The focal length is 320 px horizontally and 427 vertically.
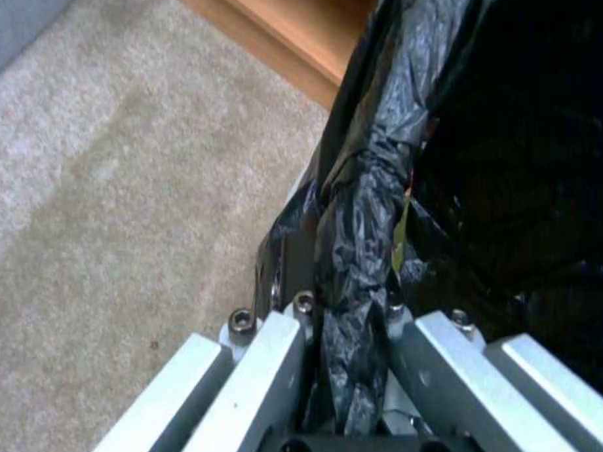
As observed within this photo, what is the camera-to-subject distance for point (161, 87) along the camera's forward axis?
0.488m

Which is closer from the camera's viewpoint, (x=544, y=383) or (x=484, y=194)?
(x=544, y=383)

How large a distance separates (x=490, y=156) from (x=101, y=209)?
39.9cm

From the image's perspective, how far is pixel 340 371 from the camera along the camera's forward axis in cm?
8.9

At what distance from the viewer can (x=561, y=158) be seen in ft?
0.592

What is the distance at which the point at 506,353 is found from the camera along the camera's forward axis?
79 millimetres

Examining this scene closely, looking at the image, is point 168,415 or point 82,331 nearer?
point 168,415

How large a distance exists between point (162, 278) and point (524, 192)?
1.173ft

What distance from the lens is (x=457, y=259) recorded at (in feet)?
0.730

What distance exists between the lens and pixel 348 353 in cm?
9.0

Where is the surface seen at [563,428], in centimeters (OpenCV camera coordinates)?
(5.4, 3.1, 6.6)

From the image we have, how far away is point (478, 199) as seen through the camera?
0.218m

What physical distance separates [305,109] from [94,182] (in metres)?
0.372

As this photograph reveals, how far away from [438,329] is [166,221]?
385mm

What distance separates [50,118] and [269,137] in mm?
300

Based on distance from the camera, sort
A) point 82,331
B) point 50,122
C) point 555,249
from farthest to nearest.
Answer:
point 50,122 → point 82,331 → point 555,249

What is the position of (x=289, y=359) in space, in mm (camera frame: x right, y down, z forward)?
(-3, 25, 81)

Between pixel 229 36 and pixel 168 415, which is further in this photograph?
pixel 229 36

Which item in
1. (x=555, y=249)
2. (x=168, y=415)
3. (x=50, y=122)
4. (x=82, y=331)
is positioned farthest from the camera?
(x=50, y=122)

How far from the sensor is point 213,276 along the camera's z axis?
407 mm

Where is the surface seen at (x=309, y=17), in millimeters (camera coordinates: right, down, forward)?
(15, -308, 628)

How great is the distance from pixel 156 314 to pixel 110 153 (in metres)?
0.175

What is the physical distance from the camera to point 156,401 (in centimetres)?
6.8
